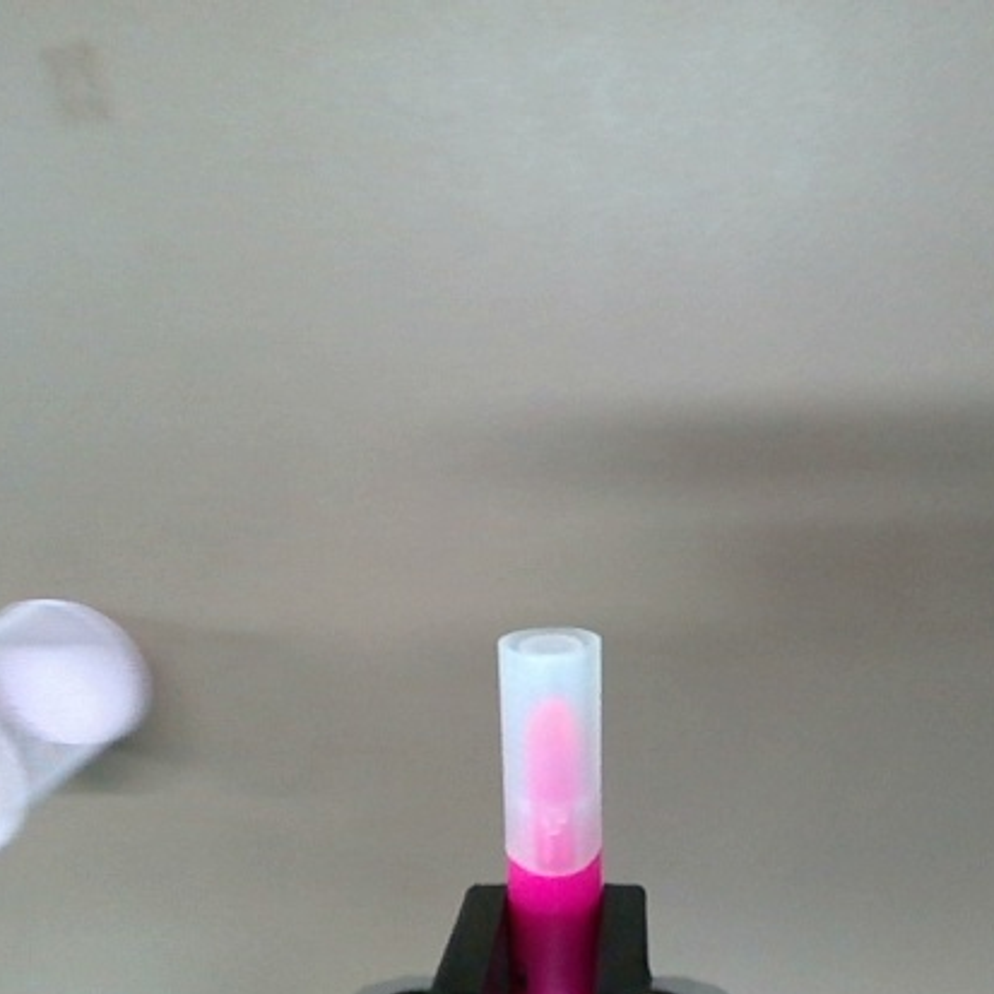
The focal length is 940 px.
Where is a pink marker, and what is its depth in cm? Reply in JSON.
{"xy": [547, 667], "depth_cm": 14.0}
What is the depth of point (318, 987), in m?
0.53
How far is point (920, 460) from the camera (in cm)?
39.2
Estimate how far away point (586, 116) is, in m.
0.36
